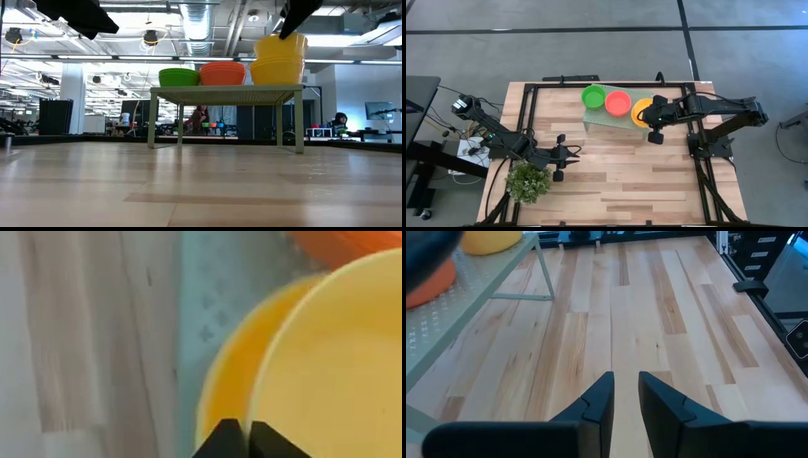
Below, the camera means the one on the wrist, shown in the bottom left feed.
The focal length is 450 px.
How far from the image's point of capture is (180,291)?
219 millimetres

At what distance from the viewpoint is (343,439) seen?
0.466 ft

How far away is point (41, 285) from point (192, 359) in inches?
7.23

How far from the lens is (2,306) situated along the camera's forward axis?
33.4 centimetres

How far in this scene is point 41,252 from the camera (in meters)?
0.349

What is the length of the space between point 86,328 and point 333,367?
23.7cm

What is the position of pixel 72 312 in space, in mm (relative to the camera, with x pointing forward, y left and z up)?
(343, 98, 24)

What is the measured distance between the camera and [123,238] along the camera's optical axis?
0.364 metres

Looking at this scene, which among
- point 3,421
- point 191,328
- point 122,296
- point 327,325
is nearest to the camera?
point 327,325

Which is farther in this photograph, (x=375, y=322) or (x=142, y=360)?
(x=142, y=360)

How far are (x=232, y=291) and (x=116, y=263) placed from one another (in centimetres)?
16.3

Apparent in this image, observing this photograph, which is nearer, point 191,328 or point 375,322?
point 375,322

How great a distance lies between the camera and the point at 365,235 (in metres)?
0.179

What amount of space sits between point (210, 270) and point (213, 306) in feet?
0.061

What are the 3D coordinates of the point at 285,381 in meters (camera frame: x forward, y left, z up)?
(0.139, -0.026, -0.011)

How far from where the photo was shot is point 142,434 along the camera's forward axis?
1.081 feet

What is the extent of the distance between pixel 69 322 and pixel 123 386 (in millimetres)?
63

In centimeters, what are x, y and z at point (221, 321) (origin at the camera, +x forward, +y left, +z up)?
(21.8, -1.0, 1.1)

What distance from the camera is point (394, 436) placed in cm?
14.6

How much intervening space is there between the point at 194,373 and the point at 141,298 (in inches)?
6.27

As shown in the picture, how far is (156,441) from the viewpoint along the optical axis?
0.330 meters

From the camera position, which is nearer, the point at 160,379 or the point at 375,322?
the point at 375,322

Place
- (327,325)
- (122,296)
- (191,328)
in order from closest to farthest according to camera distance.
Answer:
(327,325)
(191,328)
(122,296)
